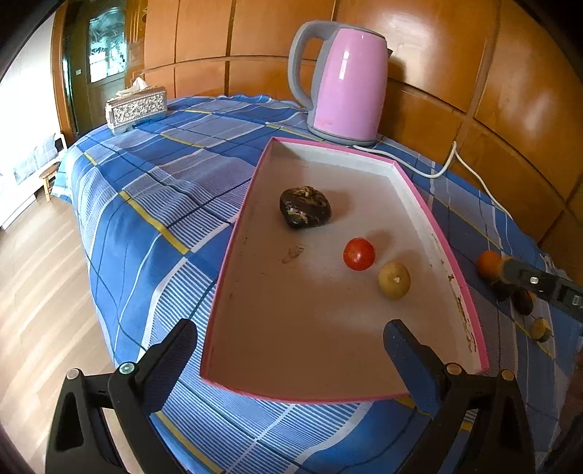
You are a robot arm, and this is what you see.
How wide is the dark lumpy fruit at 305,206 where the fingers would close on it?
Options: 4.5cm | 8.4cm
4.5cm
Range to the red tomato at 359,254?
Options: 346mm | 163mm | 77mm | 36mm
163mm
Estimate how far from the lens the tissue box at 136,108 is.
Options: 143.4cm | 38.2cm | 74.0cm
38.2cm
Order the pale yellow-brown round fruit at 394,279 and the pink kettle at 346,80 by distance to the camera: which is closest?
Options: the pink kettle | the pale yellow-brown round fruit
the pale yellow-brown round fruit
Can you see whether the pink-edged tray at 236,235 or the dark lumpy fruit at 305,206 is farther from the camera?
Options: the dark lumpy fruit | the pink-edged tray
the dark lumpy fruit
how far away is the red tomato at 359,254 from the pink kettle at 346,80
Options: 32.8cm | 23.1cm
32.8cm
